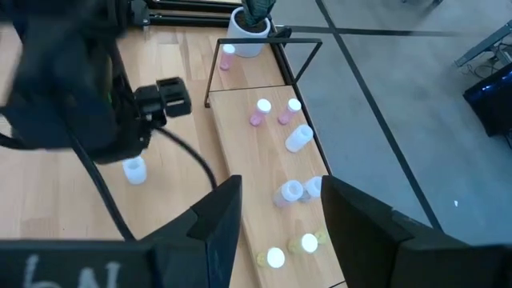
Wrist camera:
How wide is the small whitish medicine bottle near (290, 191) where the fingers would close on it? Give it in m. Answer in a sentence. I'd estimate 0.032 meters.
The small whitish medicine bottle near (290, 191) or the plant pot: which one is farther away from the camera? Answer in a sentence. The plant pot is deeper.
